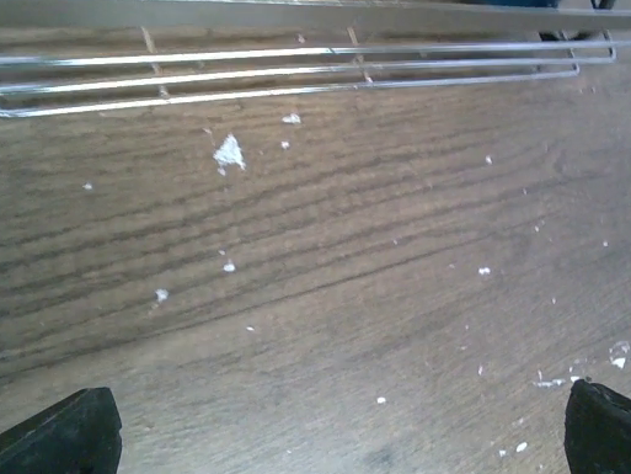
Query: Judging from the image, how far is point (267, 321) from point (9, 102)? (Unit: centimeters)
Result: 14.7cm.
Query: Judging from the image, how far is point (148, 44) from point (541, 409)? (Unit: centimeters)
Result: 30.2cm.
Query: Judging from the image, how far is point (401, 411) from point (267, 351)? (Unit: centimeters)
Result: 8.0cm.
Query: Quick one: depth of point (148, 44)? (Unit: centimeters)
Result: 24.2cm.
Query: Point (541, 409) vs point (267, 321): is the first one nearer the camera?
Result: Nope.
Query: Looking at this photo, what's the depth of point (267, 351)? (Unit: centimeters)
Result: 22.8cm.
Query: What's the z-distance of point (9, 102) from the camera? (Unit: centimeters)
Result: 21.0cm.
Query: Estimate depth: point (458, 180). (Unit: centimeters)
Result: 30.5cm.
